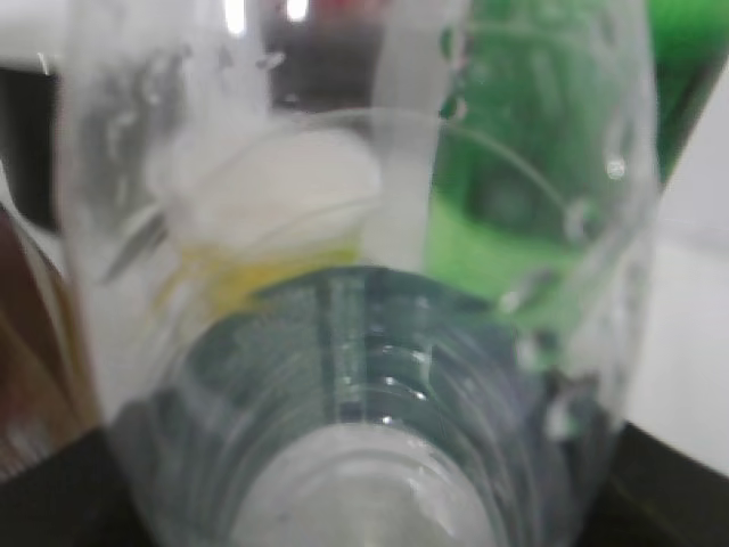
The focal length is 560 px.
Query: Compute the norm of the vector from pixel 664,219 to pixel 687,140.
a. 1.9 cm b. 1.0 cm c. 3.9 cm
Result: c. 3.9 cm
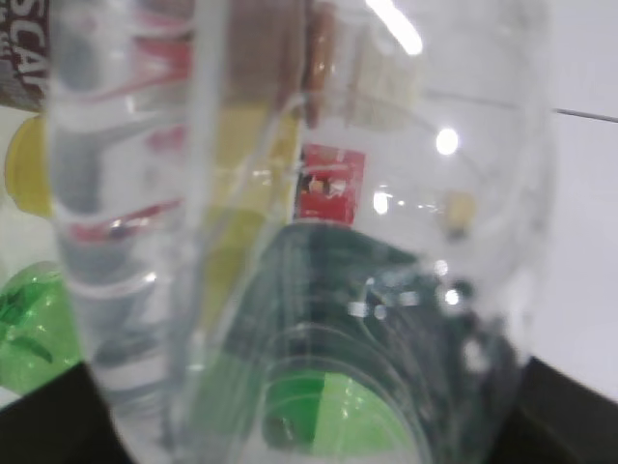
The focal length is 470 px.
Query: Compute the norm of the vector from pixel 599,152 to pixel 585,296.
a. 11.0 cm b. 46.3 cm c. 22.6 cm
Result: a. 11.0 cm
